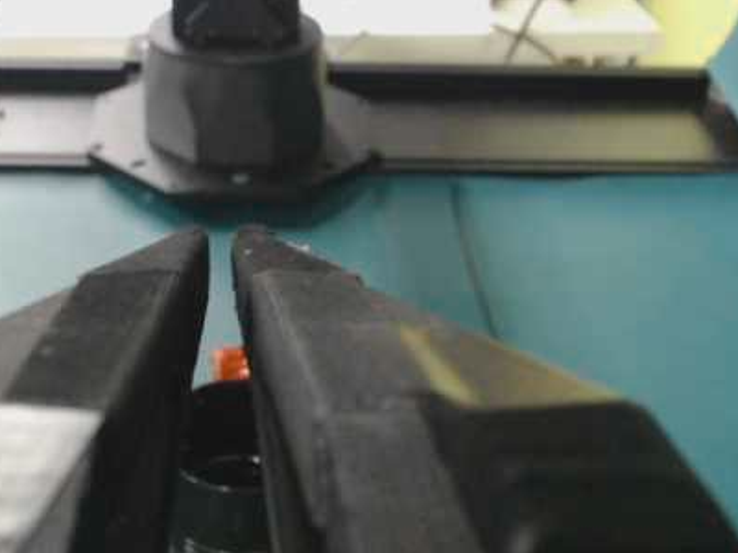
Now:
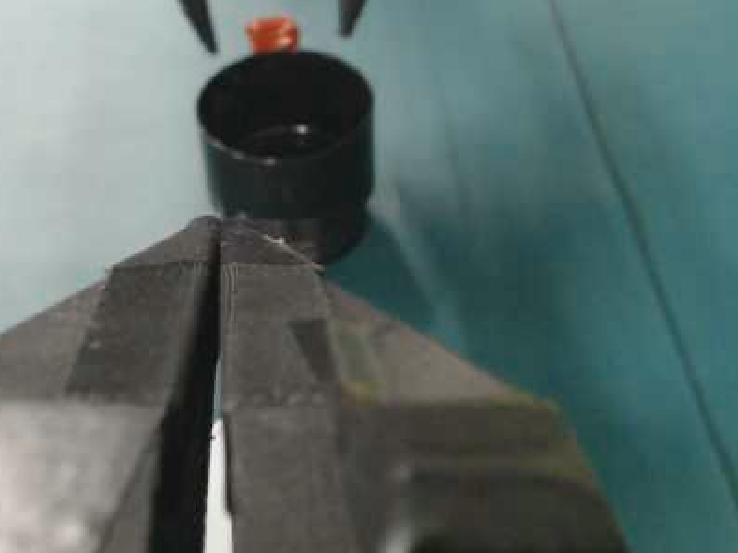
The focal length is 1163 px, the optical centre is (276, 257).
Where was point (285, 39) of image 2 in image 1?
[251, 367]
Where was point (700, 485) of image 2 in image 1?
out of view
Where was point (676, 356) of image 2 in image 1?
out of view
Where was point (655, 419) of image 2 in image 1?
out of view
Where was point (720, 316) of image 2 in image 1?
out of view
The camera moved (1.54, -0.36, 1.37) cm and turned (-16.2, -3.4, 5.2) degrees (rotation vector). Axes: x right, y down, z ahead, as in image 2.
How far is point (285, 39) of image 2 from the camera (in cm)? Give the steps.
Same point in image 1: (251, 367)
Lens distortion: small
Without the rotation = (251, 367) rotated by (16.2, 3.4, -5.2) degrees = (316, 34)
Parallax in x = 316 - 285 = 31 px
Pixels from centre = 316 - 276 = 40 px
Depth = (focal length · move right - pixels from centre · move ahead) / parallax = (1163 · 1.54 - 40 · 1.37) / 31 = (1791.02 - 54.8) / 31 = 1736.22 / 31 = 56.0 cm
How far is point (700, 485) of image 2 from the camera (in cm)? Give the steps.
Same point in image 1: out of view, so can't triangulate
Depth by eye ≈ 39.8 cm
